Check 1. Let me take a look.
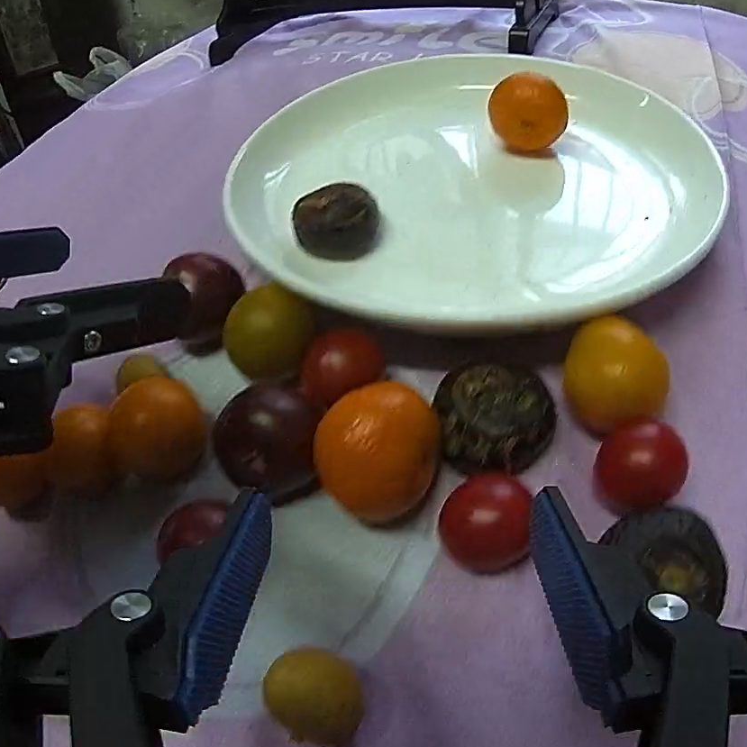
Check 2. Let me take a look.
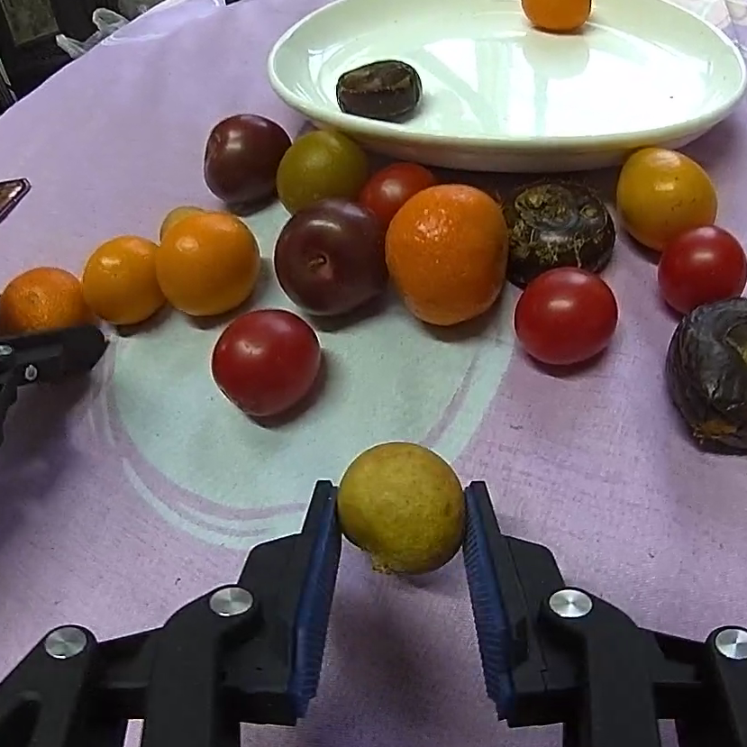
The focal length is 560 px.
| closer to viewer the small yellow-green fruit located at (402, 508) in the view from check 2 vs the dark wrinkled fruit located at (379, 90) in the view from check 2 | small yellow-green fruit |
